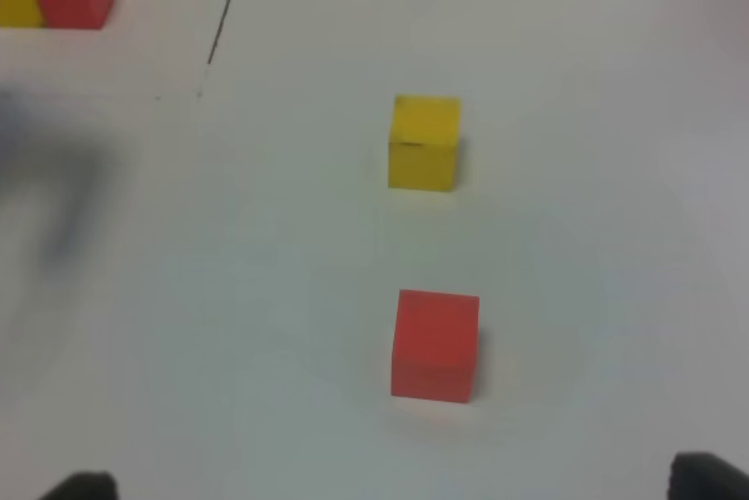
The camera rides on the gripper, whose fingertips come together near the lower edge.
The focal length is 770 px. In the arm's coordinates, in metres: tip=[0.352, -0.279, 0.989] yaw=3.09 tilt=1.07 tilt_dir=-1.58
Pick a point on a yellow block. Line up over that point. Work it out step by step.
Yellow block: pixel (424, 143)
Going straight down, the gripper lands: below the picture
Error right in the picture ≈ 0.032 m
Error up in the picture ≈ 0.303 m
Picture right, in the arm's axes = (cos(yaw), sin(yaw)) = (cos(3.09), sin(3.09)) = (-0.999, 0.052)
Picture up, in the arm's axes = (-sin(yaw), cos(yaw)) = (-0.052, -0.999)
Move = error right × picture right + error up × picture up = 0.032 × (-0.999, 0.052) + 0.303 × (-0.052, -0.999) = (-0.048, -0.301) m
Goal = tip + move = (0.352, -0.279) + (-0.048, -0.301) = (0.304, -0.580) m
Distance to move = √((-0.048)² + (-0.301)²) = 0.305 m
Lined up to begin with (within 0.02 m)? 0.305 ≥ 0.02, so no
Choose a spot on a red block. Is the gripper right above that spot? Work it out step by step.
Red block: pixel (434, 345)
Going straight down, the gripper lands: below the picture
Error right in the picture ≈ 0.029 m
Error up in the picture ≈ 0.165 m
Picture right, in the arm's axes = (cos(yaw), sin(yaw)) = (cos(3.09), sin(3.09)) = (-0.999, 0.052)
Picture up, in the arm's axes = (-sin(yaw), cos(yaw)) = (-0.052, -0.999)
Move = error right × picture right + error up × picture up = 0.029 × (-0.999, 0.052) + 0.165 × (-0.052, -0.999) = (-0.038, -0.163) m
Goal = tip + move = (0.352, -0.279) + (-0.038, -0.163) = (0.314, -0.442) m
Distance to move = √((-0.038)² + (-0.163)²) = 0.167 m
Lined up (within 0.02 m)? 0.167 ≥ 0.02, so no
